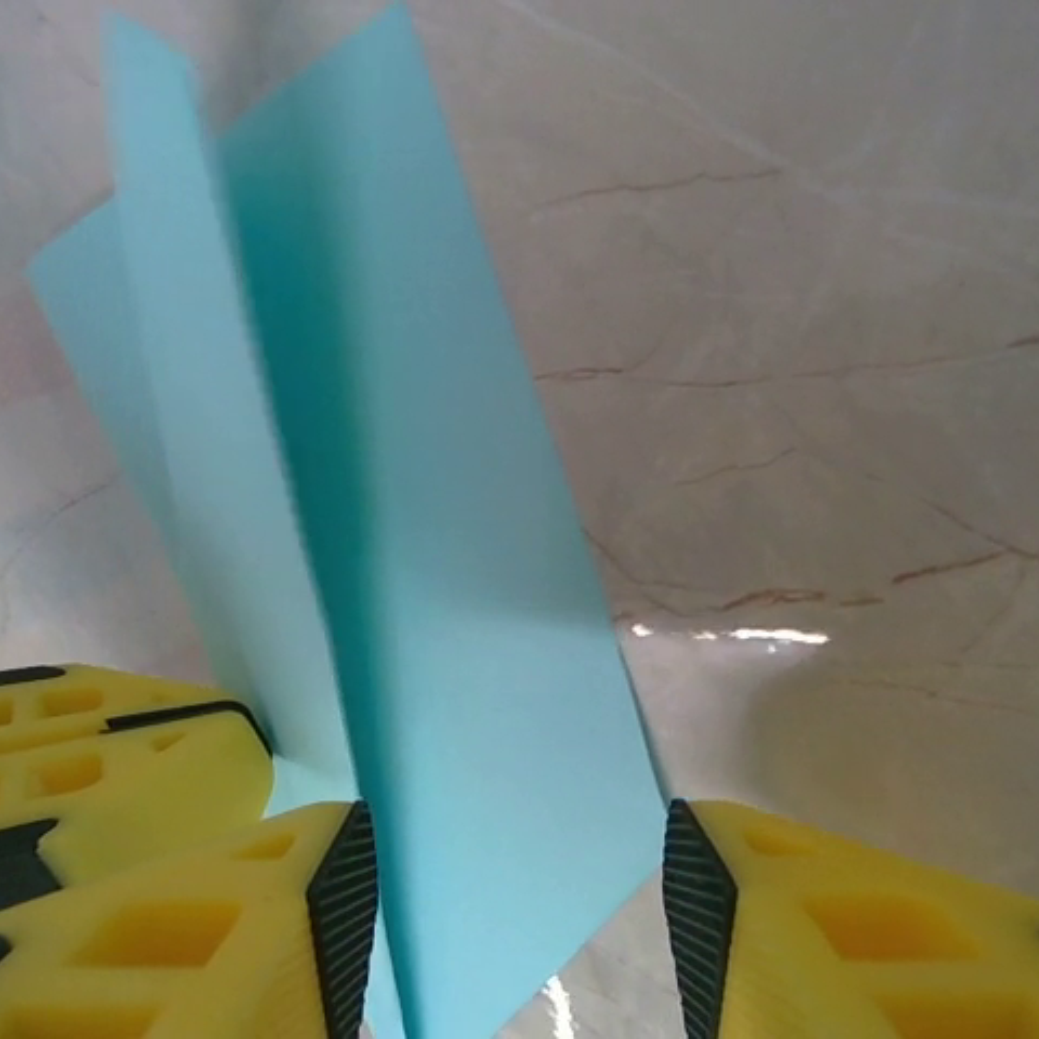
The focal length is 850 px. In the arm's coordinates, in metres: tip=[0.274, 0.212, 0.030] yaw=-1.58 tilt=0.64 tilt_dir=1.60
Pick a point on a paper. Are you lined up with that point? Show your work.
Paper: at (488, 704)
Spot straight below the gripper: (615, 737)
Offset right in the picture: about -0.020 m
Offset up in the picture: about -0.004 m
Picture right, in the arm's axes = (cos(yaw), sin(yaw)) = (cos(-1.58), sin(-1.58)) = (-0.009, -1.000)
Picture up, in the arm's axes = (-sin(yaw), cos(yaw)) = (1.000, -0.009)
Move = offset right * picture right + offset up * picture up = -0.020 * (-0.009, -1.000) + (-0.004) * (1.000, -0.009) = (-0.004, 0.020) m
Target = tip + move = (0.274, 0.212) + (-0.004, 0.020) = (0.270, 0.232) m
Distance to move = sqrt((-0.004)^2 + 0.020^2) = 0.02040 m
Lined up (within 0.02 m)? 0.02040 >= 0.02, so no
